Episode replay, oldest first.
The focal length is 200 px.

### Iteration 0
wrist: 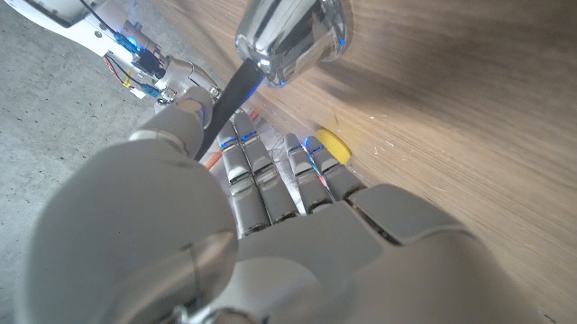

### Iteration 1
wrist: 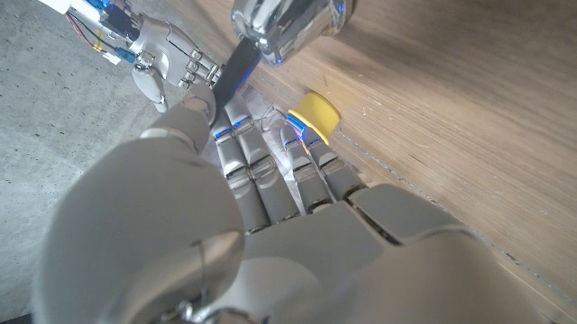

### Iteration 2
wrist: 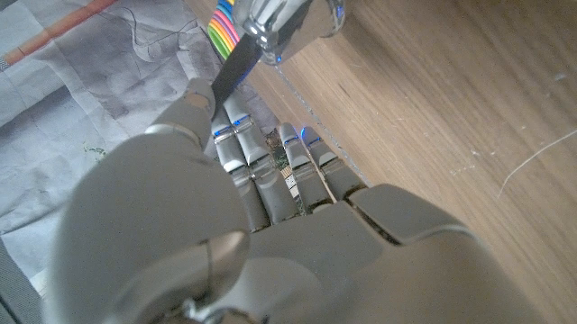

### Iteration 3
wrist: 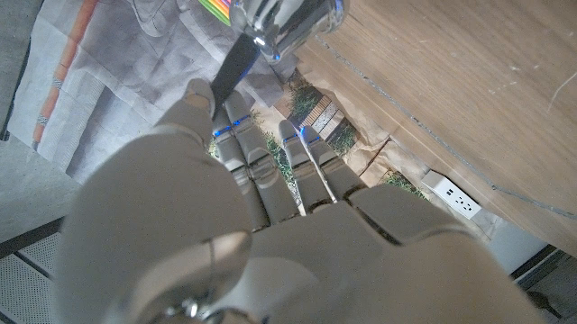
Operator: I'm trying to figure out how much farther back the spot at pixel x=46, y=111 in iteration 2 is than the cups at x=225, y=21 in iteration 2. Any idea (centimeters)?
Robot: Roughly 34.2 centimeters.
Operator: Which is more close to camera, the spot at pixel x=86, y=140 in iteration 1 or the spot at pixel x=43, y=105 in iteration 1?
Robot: The spot at pixel x=43, y=105 in iteration 1.
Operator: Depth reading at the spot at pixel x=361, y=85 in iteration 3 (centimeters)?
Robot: Roughly 40.7 centimeters.
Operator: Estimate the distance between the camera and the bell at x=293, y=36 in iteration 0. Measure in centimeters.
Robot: Roughly 11.4 centimeters.
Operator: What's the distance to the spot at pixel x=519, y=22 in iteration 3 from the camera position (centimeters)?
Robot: Roughly 11.2 centimeters.
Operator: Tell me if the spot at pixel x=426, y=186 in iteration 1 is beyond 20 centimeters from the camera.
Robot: Yes.
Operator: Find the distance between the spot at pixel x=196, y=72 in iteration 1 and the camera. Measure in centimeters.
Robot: Roughly 40.9 centimeters.
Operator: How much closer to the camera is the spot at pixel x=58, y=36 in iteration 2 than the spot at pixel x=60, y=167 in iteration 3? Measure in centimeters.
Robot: 15.5 centimeters.
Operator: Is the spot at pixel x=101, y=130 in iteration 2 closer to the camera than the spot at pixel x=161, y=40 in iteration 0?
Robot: Yes.
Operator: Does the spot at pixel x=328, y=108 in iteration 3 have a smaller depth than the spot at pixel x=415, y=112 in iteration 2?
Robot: No.
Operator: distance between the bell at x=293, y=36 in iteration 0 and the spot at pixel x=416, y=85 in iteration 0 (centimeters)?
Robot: Roughly 7.6 centimeters.
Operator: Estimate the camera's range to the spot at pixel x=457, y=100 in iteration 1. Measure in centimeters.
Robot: Roughly 12.6 centimeters.
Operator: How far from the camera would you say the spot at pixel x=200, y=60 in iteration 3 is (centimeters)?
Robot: Roughly 63.7 centimeters.
